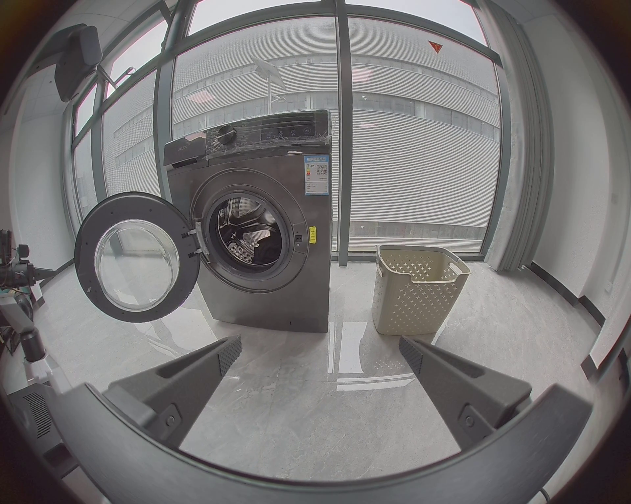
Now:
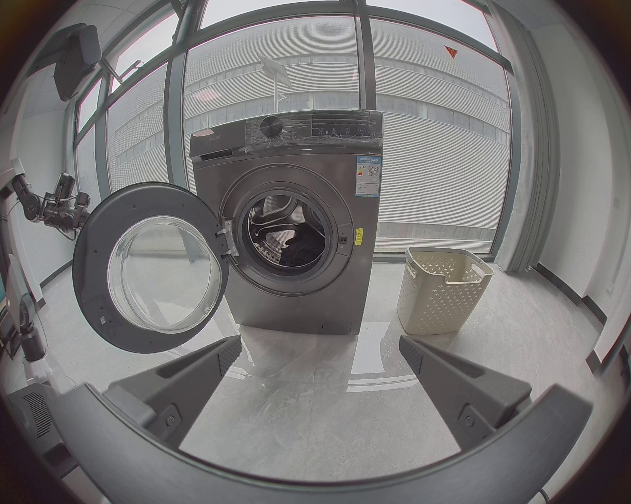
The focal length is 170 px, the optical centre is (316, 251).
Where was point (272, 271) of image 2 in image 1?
[241, 268]
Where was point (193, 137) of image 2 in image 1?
[166, 147]
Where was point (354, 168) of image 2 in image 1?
[302, 168]
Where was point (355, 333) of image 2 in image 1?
[324, 331]
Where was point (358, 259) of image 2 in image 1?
[315, 256]
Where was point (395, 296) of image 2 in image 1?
[373, 296]
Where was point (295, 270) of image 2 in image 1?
[261, 267]
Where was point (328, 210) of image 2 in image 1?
[282, 210]
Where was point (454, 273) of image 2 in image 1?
[432, 273]
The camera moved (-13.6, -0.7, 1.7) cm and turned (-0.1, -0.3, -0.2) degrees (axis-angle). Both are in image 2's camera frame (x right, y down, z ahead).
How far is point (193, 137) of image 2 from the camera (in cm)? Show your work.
Same point in image 1: (166, 147)
Lens distortion: too large to triangulate
Depth ≈ 40.5 cm
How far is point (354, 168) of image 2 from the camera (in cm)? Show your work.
Same point in image 1: (302, 168)
Lens distortion: too large to triangulate
Depth ≈ 42.1 cm
